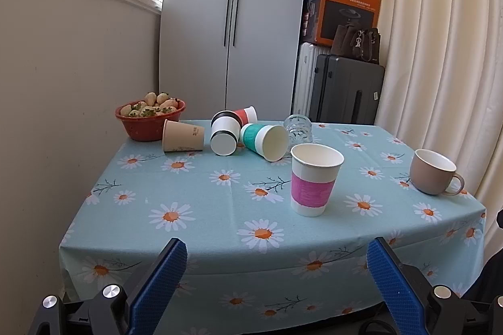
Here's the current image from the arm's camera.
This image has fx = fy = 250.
The arm sets a ruler down so it separates the tan cup at column 432, row 171 from the waxy pink-banded paper cup at column 322, row 167. Which side of the ruler is the waxy pink-banded paper cup at column 322, row 167 on in the image, left or right?
left
Which side edge of the image does the tan cup at column 432, row 171 fail to be nearer to than the waxy pink-banded paper cup at column 322, row 167, left or right?
left
Should the operator aim the camera further left or right to push the red bowl at column 142, row 129 out of the frame sooner?
right
